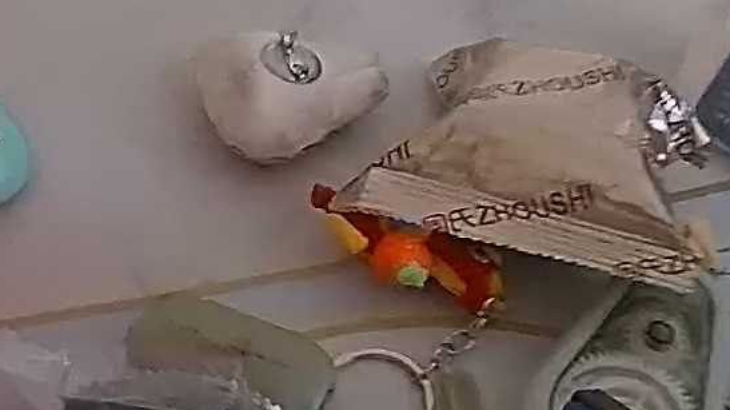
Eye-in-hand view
Reading the image from right to left, which do you come to first, the orange keychain toy or the white pouch?
1. the orange keychain toy
2. the white pouch
Answer: 1
Is the white pouch's pixel column index in the image higher than the orange keychain toy's?
1. yes
2. no
Answer: 2
Which side of the photo, bottom or top, should a crop start from so that the orange keychain toy disappears before the white pouch?
1. top
2. bottom
Answer: 2
Picture a shutter sliding up over the image from the bottom. Which gets covered first: the white pouch or the orange keychain toy?
1. the orange keychain toy
2. the white pouch
Answer: 1
